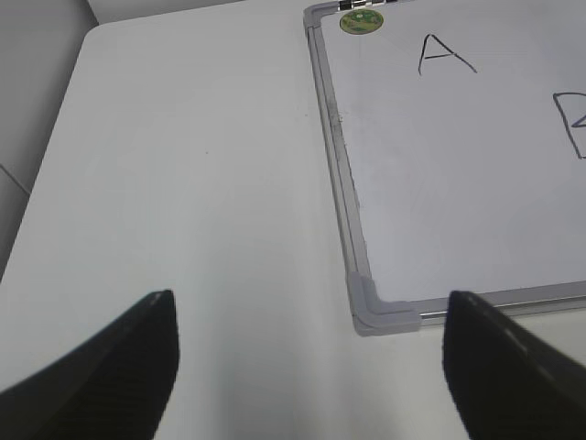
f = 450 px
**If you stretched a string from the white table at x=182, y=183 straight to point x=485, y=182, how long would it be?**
29.7 cm

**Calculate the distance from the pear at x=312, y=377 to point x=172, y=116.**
Not in the image

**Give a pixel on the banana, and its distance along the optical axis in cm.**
Banana not found

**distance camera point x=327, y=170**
45.5 cm

